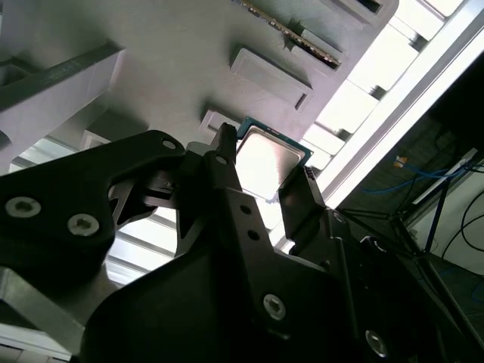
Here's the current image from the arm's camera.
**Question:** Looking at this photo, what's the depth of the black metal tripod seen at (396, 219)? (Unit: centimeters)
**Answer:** 122 centimetres

